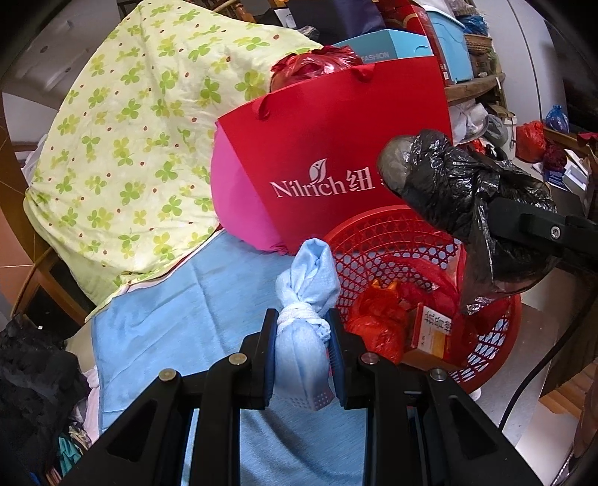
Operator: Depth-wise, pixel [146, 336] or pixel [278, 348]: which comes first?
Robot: Pixel [278, 348].
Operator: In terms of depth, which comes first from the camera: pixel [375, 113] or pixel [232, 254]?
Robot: Pixel [375, 113].
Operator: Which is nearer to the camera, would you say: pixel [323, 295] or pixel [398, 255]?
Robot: Pixel [323, 295].
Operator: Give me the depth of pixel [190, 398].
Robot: 0.063 meters.
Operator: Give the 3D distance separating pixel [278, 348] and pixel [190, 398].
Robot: 0.043 meters.
